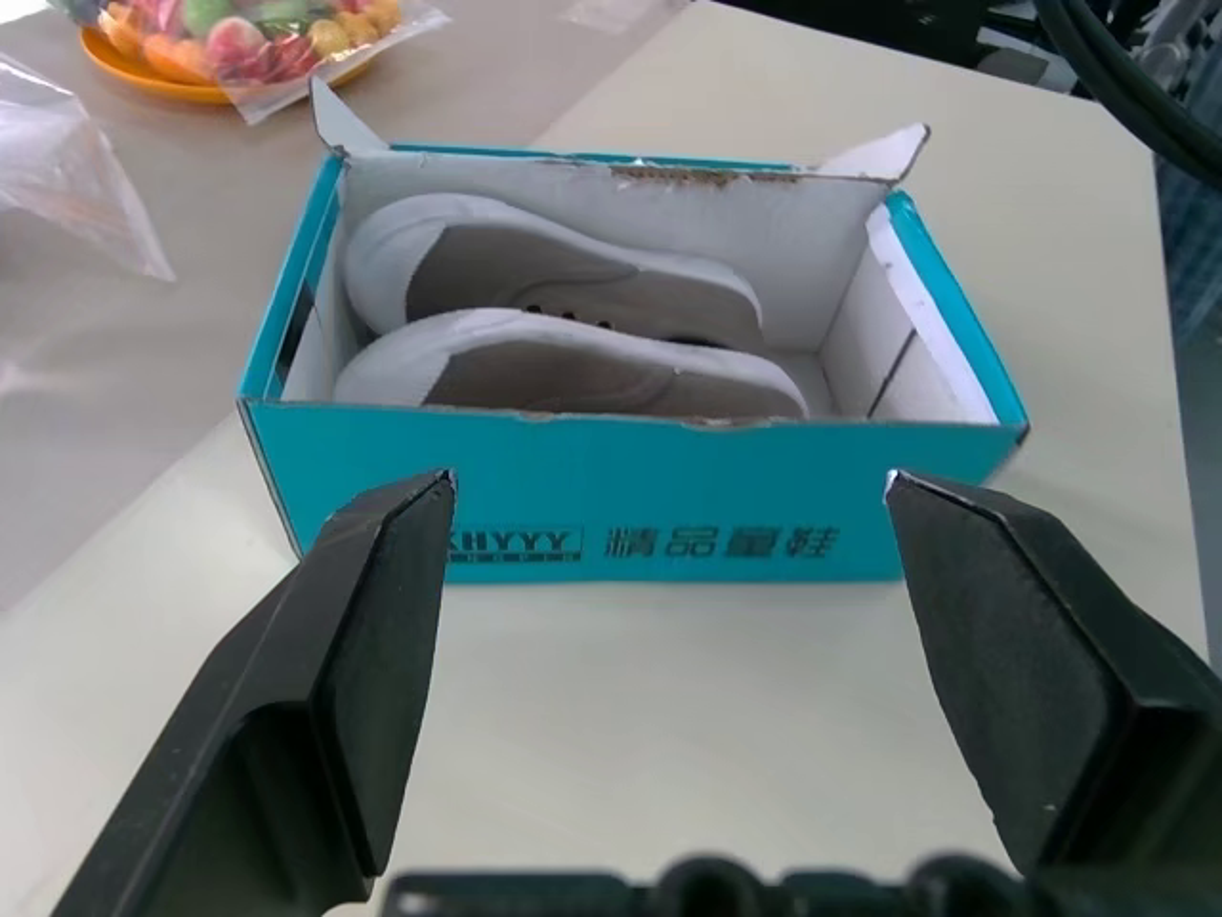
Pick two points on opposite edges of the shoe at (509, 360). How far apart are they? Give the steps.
True size ~ 12.5 cm
Opposite edges: (359, 354), (781, 372)
Size in pixels = sqrt((781 - 359)**2 + (372 - 354)**2) = 422 px
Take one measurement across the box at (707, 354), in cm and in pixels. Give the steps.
True size ~ 20.0 cm
Opposite edges: (263, 325), (1008, 375)
Size in pixels = sqrt((1008 - 263)**2 + (375 - 325)**2) = 747 px
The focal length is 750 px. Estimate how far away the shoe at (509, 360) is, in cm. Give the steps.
Depth = focal length * true size / size in pixels = 750 * 12.5 / 422 = 22.2 cm
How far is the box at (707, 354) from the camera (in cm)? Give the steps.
Depth = focal length * true size / size in pixels = 750 * 20.0 / 747 = 20.1 cm
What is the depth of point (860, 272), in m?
0.28
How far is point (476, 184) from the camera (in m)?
0.26
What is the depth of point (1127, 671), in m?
0.06
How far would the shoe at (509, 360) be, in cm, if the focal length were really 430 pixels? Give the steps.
Depth = focal length * true size / size in pixels = 430 * 12.5 / 422 = 12.7 cm
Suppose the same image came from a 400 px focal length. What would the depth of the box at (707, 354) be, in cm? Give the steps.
Depth = focal length * true size / size in pixels = 400 * 20.0 / 747 = 10.7 cm
